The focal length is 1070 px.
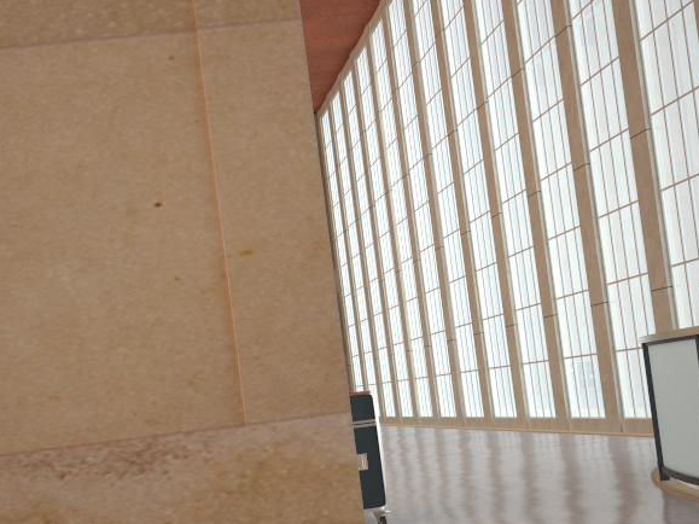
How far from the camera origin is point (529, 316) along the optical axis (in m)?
32.9

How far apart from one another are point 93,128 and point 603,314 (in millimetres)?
23428

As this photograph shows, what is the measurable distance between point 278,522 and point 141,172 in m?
1.93

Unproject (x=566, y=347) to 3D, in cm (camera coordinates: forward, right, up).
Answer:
(3030, 600, -239)

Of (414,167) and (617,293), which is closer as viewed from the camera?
(617,293)

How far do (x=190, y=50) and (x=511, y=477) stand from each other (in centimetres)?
1140

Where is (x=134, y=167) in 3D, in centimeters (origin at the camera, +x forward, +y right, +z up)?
(551, -111, 49)

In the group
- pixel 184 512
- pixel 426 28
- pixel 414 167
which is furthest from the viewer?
pixel 414 167

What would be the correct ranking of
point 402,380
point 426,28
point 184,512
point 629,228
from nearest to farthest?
point 184,512 → point 629,228 → point 426,28 → point 402,380

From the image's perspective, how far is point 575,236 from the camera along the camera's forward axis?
95.4ft

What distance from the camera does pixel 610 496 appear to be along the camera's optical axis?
12246 mm

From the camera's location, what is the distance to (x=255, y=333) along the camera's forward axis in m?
5.47

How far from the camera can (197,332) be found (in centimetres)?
544

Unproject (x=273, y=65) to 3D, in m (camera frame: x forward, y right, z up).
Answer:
(5.69, -0.40, 1.01)

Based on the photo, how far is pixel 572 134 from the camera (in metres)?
28.4

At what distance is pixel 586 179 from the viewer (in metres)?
27.9

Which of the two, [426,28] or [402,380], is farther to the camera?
[402,380]

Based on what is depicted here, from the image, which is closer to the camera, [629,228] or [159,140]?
[159,140]

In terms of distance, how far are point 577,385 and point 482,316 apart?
7641mm

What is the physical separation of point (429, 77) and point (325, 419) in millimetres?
36075

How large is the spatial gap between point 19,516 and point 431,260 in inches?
1486

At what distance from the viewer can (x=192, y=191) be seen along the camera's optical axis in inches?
218

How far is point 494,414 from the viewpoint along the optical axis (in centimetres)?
3671
